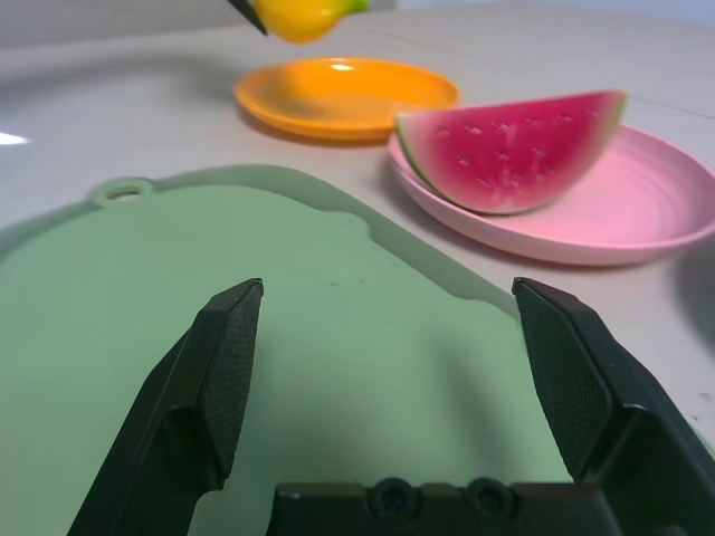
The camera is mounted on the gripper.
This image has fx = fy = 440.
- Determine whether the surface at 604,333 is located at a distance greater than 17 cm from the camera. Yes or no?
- No
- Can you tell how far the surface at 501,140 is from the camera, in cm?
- 23.9 cm
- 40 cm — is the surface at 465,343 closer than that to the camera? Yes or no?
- Yes
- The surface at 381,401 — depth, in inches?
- 6.3 in
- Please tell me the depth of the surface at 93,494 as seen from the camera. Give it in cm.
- 6.4 cm
